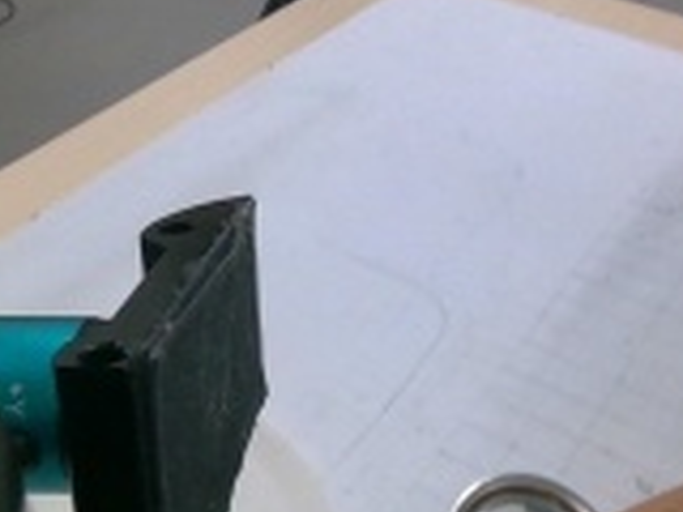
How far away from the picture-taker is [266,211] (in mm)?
511

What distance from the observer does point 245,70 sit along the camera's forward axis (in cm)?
66.0

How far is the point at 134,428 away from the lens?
7.3cm

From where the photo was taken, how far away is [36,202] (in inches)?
20.66

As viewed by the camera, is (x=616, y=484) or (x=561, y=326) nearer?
(x=616, y=484)

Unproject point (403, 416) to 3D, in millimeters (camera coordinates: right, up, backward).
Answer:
(27, -69, -402)

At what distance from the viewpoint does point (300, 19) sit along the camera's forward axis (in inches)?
28.61

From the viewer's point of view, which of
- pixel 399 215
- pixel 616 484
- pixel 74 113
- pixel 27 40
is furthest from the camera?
pixel 27 40

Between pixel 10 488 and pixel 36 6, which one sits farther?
pixel 36 6

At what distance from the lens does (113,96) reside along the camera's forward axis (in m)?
1.816

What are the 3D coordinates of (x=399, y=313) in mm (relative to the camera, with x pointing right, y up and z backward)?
(29, -28, -449)

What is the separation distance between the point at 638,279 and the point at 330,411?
0.178 meters

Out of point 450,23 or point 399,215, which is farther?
point 450,23

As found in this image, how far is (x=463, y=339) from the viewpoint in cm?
43.6

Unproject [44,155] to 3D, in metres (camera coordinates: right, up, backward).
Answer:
(-0.174, 0.060, -0.562)

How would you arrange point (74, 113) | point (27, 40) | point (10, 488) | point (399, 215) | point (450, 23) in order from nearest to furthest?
point (10, 488) < point (399, 215) < point (450, 23) < point (74, 113) < point (27, 40)

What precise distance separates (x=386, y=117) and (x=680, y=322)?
0.763ft

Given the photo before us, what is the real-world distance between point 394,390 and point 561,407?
0.074 meters

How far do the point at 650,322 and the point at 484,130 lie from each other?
0.183 m

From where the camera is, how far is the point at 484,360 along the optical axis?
16.76 inches

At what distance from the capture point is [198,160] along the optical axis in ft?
1.803

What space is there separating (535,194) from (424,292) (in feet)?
0.355

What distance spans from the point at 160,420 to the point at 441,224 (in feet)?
1.430
